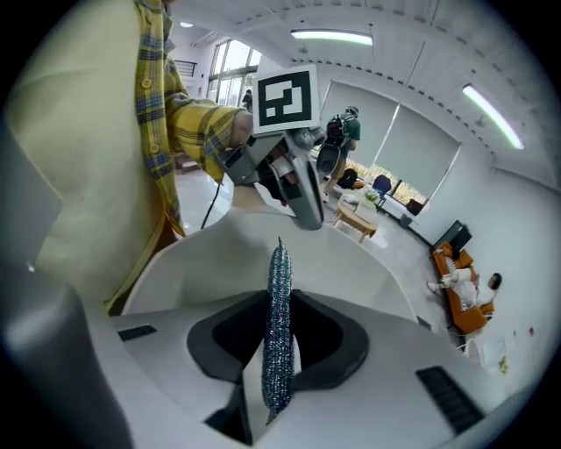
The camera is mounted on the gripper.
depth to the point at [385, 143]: 2.3m
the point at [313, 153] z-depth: 3.3m
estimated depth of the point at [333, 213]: 2.1m
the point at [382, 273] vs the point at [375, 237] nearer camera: The point at [382, 273]
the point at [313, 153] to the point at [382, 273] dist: 3.8m
